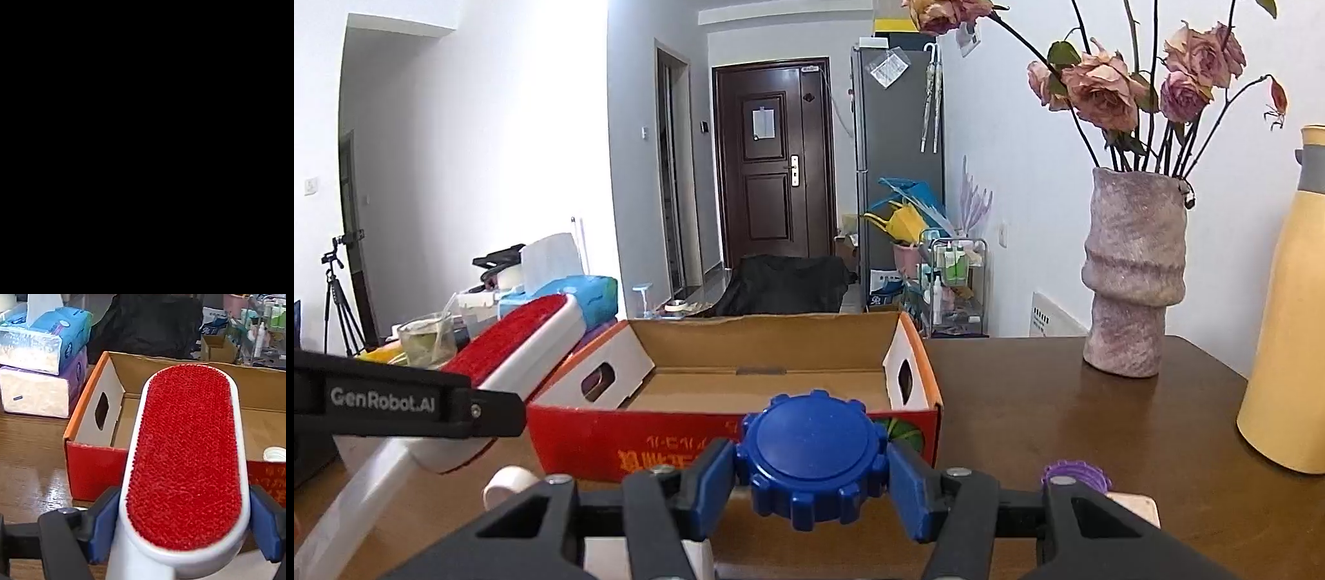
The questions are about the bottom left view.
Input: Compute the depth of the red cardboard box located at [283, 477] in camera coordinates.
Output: 31.2 cm
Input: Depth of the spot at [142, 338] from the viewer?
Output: 169.3 cm
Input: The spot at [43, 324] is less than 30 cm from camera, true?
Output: no
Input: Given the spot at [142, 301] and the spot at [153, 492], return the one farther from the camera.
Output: the spot at [142, 301]
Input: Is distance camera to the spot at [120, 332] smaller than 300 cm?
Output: yes
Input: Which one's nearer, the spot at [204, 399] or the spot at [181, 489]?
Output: the spot at [181, 489]
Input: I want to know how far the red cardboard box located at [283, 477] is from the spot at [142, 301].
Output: 154.8 cm
